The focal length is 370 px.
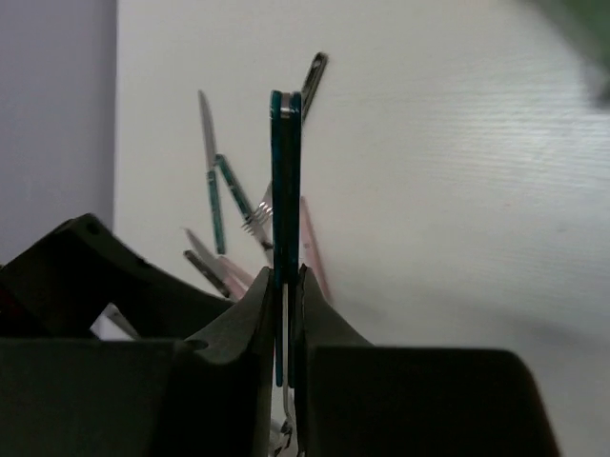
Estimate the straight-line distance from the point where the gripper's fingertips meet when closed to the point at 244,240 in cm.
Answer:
34.2

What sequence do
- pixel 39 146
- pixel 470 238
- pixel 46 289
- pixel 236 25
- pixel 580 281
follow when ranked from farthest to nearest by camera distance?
pixel 39 146 > pixel 236 25 > pixel 470 238 > pixel 580 281 > pixel 46 289

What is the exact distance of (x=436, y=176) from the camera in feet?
1.044

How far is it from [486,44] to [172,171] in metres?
0.468

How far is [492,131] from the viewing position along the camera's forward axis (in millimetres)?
287

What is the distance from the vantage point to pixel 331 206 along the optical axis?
1.283 feet

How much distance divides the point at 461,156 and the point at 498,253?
83 millimetres

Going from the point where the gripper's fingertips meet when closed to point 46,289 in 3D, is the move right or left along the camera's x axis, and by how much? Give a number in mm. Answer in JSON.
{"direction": "left", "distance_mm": 118}

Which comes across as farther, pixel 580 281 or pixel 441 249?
pixel 441 249

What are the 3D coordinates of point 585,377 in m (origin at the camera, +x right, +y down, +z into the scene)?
(0.195, 0.100, 0.256)

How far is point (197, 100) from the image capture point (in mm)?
535

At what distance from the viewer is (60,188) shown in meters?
0.704

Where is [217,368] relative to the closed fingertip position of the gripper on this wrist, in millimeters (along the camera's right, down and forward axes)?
(-4, -1, -106)

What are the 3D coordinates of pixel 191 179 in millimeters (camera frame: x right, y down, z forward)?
(-170, -82, 555)

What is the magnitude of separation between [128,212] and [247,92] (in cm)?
37.5

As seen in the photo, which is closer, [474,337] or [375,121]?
[474,337]

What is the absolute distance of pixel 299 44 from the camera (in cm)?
40.8

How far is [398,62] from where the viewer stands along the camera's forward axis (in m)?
0.335

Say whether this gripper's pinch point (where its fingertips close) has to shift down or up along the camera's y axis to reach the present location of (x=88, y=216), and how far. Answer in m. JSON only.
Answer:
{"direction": "up", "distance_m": 0.026}

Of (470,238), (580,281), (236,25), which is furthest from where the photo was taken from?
(236,25)

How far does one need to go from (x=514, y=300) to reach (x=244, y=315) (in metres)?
0.259

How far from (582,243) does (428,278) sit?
0.378 ft

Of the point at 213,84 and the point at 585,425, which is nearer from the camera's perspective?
the point at 585,425

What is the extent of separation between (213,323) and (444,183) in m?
0.271

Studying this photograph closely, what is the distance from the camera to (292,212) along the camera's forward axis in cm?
11.1

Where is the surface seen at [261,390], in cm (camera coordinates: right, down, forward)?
(-1.0, 3.4, 8.2)

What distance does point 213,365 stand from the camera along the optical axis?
0.043m
